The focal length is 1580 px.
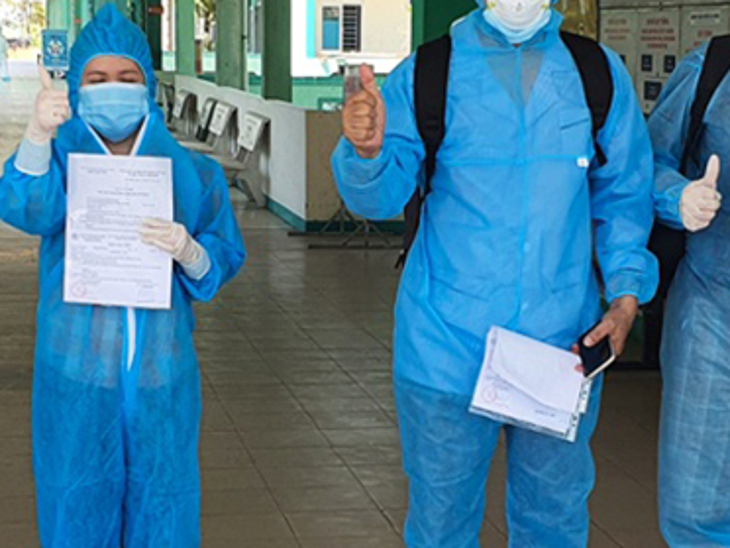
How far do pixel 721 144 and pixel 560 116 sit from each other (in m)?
0.49

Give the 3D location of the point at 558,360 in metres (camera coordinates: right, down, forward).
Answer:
(0.41, 0.18, 3.41)

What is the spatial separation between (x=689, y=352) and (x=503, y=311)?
1.71ft

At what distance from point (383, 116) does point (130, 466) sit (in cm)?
96

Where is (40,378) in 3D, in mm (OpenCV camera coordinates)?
(-729, 234, 3526)

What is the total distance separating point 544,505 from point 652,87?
4288mm

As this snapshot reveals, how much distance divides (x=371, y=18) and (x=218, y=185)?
34541 millimetres

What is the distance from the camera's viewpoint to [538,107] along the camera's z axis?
135 inches

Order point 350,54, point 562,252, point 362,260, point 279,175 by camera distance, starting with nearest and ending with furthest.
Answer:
1. point 562,252
2. point 362,260
3. point 279,175
4. point 350,54

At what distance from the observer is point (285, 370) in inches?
307

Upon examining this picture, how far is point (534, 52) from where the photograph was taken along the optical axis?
348cm

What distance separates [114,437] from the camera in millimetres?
3477

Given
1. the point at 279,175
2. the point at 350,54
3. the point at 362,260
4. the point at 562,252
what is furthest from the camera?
the point at 350,54

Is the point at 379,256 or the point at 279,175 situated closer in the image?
the point at 379,256

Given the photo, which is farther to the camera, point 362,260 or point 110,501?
point 362,260

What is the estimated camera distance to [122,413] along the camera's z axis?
3479mm

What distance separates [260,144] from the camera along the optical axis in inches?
578

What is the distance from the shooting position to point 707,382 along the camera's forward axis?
3638 millimetres

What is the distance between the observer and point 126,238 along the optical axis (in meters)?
3.44

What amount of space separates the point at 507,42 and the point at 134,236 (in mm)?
917

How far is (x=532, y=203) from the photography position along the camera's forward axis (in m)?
3.40

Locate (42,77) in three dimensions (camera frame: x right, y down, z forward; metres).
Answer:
(-0.70, -0.42, 3.39)

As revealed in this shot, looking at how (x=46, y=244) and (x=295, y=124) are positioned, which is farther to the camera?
(x=295, y=124)
